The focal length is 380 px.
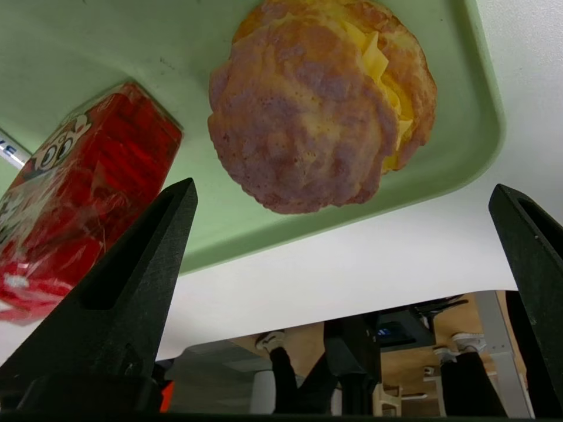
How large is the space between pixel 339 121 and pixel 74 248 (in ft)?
0.283

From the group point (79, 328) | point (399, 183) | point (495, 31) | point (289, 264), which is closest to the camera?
point (79, 328)

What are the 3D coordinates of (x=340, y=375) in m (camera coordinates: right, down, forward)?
(0.069, 0.190, 0.433)

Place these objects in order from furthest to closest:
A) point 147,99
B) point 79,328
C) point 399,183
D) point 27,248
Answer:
1. point 399,183
2. point 147,99
3. point 27,248
4. point 79,328

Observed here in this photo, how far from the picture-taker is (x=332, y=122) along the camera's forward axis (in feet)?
0.342

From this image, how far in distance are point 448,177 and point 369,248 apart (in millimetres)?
80

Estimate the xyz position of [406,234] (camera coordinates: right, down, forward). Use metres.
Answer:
(0.077, 0.015, 0.229)

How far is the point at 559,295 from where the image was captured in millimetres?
74

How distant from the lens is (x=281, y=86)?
10.2 centimetres

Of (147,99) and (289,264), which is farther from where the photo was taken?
(289,264)

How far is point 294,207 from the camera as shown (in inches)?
5.06

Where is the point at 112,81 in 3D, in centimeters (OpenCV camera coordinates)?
(-7.0, -5.4, 16.4)

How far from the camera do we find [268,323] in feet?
1.181

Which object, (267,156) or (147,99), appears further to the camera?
(147,99)

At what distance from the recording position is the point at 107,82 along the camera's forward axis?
0.165 meters

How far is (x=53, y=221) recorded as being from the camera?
11.6 cm

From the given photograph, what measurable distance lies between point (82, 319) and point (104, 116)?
0.306 feet

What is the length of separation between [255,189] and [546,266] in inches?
3.25

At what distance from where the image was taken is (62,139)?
0.152 metres

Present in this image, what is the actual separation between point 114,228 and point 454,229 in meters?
0.183

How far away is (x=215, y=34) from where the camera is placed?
0.470 feet

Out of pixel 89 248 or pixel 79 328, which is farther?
pixel 89 248

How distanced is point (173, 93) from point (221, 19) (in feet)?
0.135
